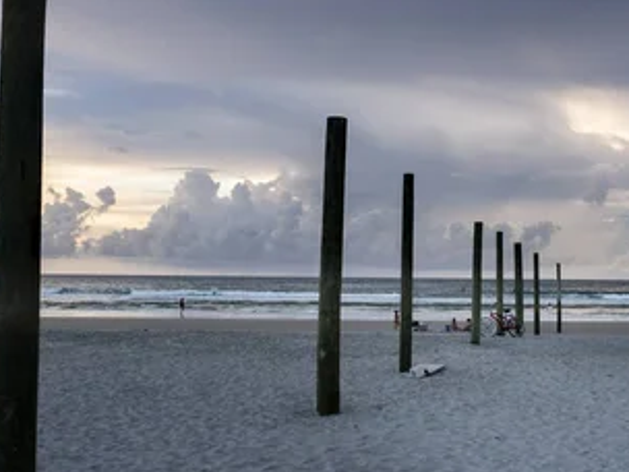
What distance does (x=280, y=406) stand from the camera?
1105cm

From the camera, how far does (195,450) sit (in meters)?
8.38

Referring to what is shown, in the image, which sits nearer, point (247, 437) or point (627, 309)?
point (247, 437)

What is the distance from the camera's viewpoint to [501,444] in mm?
8251

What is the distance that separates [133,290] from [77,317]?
128ft

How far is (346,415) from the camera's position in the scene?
10169 mm

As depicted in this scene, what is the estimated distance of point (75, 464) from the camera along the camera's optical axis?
25.7 feet

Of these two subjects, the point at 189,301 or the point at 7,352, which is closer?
the point at 7,352

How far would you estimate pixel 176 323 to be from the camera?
32.2m

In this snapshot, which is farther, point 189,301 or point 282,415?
point 189,301

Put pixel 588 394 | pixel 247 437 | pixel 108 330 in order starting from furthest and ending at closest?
pixel 108 330, pixel 588 394, pixel 247 437

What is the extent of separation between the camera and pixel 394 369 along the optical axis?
1496 cm

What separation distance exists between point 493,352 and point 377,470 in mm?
11686

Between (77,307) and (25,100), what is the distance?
44049 mm

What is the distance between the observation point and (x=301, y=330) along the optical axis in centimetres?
2873

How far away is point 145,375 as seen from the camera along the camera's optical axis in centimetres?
1479

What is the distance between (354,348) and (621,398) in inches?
362

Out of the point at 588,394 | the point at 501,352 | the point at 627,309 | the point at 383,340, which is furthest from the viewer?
the point at 627,309

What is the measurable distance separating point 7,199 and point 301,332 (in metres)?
23.0

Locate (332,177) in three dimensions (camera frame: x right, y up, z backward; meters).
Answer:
(0.25, 0.75, -9.69)

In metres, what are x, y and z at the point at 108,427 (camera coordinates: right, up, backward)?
(-2.50, -2.38, -9.74)

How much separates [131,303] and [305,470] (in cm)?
4626

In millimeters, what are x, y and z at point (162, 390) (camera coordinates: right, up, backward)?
(-2467, -2569, -12925)
